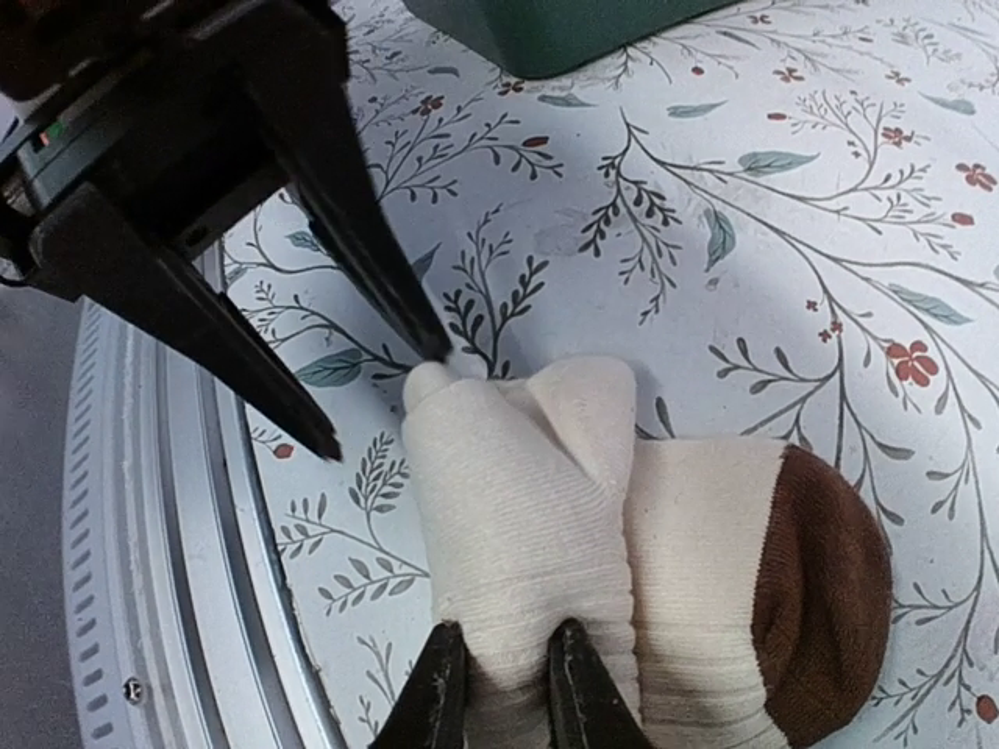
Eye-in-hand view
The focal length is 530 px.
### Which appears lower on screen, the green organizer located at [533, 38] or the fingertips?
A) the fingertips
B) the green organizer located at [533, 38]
A

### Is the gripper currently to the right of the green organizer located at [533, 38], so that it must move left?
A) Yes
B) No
B

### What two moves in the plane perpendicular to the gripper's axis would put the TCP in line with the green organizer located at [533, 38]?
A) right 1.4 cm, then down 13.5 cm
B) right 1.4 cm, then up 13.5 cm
B

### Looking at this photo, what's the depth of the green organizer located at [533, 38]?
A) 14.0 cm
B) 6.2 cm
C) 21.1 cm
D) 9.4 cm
C

